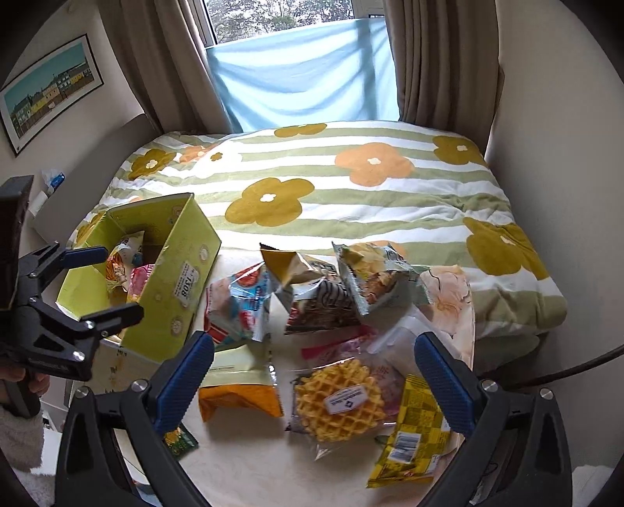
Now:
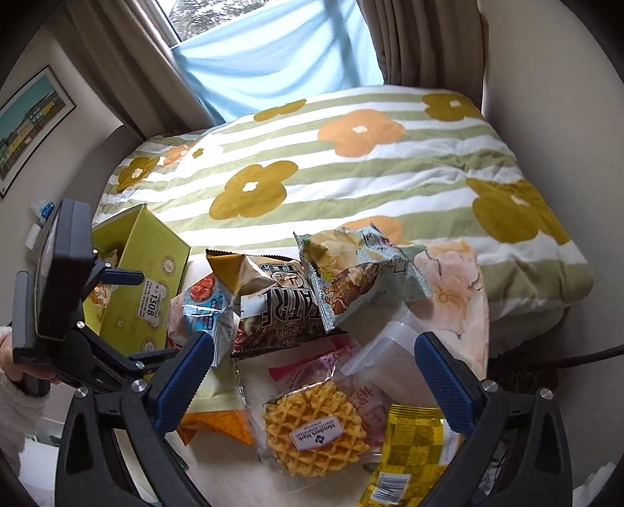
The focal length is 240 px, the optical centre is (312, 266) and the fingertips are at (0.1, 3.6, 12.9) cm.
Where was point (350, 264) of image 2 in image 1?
[380, 269]
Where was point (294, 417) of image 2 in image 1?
[328, 385]
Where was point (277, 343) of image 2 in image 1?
[318, 324]
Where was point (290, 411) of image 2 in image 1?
[325, 381]
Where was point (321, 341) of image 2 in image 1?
[348, 328]
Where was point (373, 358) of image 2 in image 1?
[393, 340]
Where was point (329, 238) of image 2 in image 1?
[363, 249]
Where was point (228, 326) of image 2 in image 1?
[268, 311]
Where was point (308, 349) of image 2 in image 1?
[337, 334]
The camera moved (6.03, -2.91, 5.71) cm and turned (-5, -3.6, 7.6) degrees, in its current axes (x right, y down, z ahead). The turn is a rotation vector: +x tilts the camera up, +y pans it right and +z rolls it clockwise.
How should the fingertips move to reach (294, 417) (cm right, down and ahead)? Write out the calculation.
Same point in image 1: (328, 385)
Lens distortion: too large to triangulate
Depth by eye ≈ 17.3 cm
Right of the camera ≈ -1.5 cm
Down from the camera ≈ 12.6 cm
Offset = (right, down, depth) - fingertips = (-1.5, 12.6, 17.3) - (0.1, 3.6, 12.9) = (-1.6, 9.0, 4.4) cm
Between the fingers? no
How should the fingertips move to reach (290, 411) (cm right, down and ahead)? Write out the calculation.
Same point in image 1: (325, 381)
Lens distortion: too large to triangulate
Depth by eye ≈ 17.5 cm
Right of the camera ≈ -1.8 cm
Down from the camera ≈ 12.2 cm
Offset = (right, down, depth) - fingertips = (-1.8, 12.2, 17.5) - (0.1, 3.6, 12.9) = (-1.9, 8.6, 4.6) cm
Between the fingers? no
